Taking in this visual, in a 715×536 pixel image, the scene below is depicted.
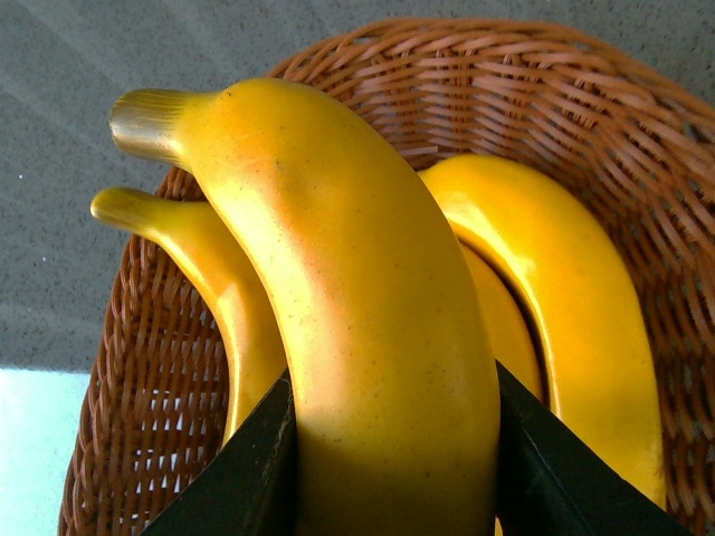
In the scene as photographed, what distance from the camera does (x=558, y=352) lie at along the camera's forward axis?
14.2cm

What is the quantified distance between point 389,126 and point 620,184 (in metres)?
0.10

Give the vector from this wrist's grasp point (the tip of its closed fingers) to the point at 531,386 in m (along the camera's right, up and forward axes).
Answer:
(0.049, -0.015, 0.044)

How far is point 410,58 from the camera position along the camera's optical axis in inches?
7.10

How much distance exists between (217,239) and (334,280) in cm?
10.3

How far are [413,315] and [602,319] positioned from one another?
96 mm

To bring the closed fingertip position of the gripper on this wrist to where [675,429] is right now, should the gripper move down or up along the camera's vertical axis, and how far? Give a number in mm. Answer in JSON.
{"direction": "down", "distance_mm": 29}

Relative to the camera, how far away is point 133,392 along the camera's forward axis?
185 mm

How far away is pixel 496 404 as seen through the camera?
3.04 inches

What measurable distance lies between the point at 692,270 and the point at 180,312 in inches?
7.82

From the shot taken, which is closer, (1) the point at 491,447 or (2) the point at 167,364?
(1) the point at 491,447

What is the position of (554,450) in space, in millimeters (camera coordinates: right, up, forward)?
(31, -28, 70)

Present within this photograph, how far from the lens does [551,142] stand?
173 millimetres

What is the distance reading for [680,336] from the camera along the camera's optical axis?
148 mm

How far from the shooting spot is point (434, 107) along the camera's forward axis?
0.19 metres

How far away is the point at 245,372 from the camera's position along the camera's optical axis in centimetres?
15.0

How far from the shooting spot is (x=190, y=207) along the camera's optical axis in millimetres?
171

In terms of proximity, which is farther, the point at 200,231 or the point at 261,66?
the point at 261,66

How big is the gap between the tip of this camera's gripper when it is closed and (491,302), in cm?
6.8

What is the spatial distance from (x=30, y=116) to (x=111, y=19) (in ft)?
0.34

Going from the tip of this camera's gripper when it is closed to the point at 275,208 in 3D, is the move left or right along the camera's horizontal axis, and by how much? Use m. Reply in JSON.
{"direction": "left", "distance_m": 0.022}

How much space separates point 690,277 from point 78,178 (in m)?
0.36

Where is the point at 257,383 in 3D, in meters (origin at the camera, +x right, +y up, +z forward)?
(-0.034, -0.037, 0.149)

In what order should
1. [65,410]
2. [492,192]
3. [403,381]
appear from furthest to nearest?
[65,410]
[492,192]
[403,381]

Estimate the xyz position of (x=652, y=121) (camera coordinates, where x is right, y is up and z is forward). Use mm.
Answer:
(93, 48, 139)

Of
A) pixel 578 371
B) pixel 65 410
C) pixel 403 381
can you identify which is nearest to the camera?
pixel 403 381

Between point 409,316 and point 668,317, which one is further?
point 668,317
